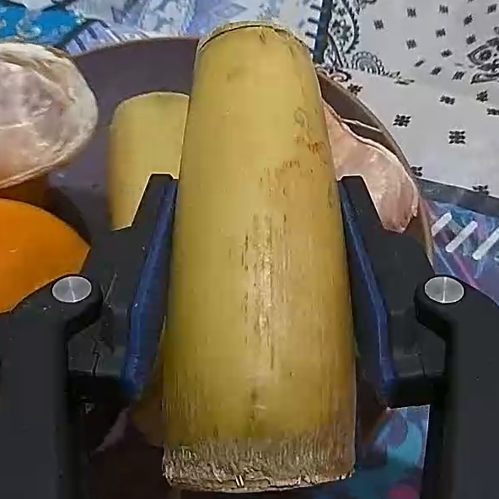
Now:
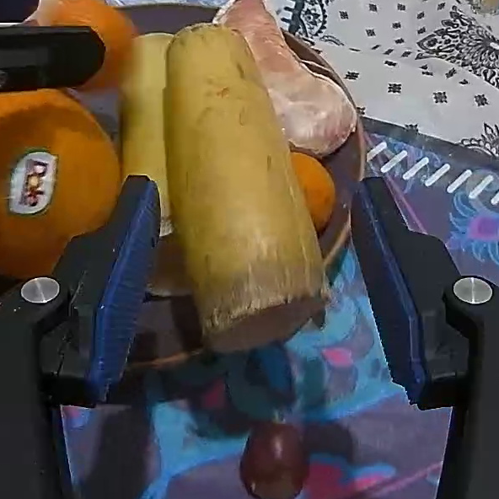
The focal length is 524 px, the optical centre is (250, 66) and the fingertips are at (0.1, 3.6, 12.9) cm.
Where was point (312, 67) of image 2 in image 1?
[356, 128]
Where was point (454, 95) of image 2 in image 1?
out of view
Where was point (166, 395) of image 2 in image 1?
out of view
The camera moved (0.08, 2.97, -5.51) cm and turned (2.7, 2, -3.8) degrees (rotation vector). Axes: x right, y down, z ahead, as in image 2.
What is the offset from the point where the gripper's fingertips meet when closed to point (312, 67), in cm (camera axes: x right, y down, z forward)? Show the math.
In image 1: (356, 128)
Lens distortion: small
With the camera's turn undone = (356, 128) rotated by (-2.7, -2, 3.8) degrees = (333, 159)
Shift in y = 159 − 67 = 92 px
Pixels from centre = 159 − 66 = 93 px
Depth = (focal length × move down − pixels from centre × move ahead) / shift = (524 × 2.97 − 93 × (-5.51)) / 92 = (1556.28 − (-512.43)) / 92 = 2068.71 / 92 = 22.5 cm
Right of the camera = (x − centre x) × depth / focal length = (312 − 250) × 22.5 / 524 = 2.7 cm
Down from the camera = (y − centre y) × depth / focal length = (67 − 66) × 22.5 / 524 = 0.0 cm
Offset = (right, down, depth) − fingertips = (2.7, 0.0, 22.5) − (0.1, 3.6, 12.9) = (2.6, -3.6, 9.6) cm
Would the fingertips close on that exact spot? no
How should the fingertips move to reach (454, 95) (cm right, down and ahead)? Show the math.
In image 1: out of view, so can't triangulate
Depth by eye ≈ 23.3 cm
Right of the camera ≈ 9.6 cm
Down from the camera ≈ 1.4 cm
Offset = (right, down, depth) − fingertips = (9.6, 1.4, 23.3) − (0.1, 3.6, 12.9) = (9.5, -2.2, 10.4) cm
Would the fingertips close on that exact spot? no
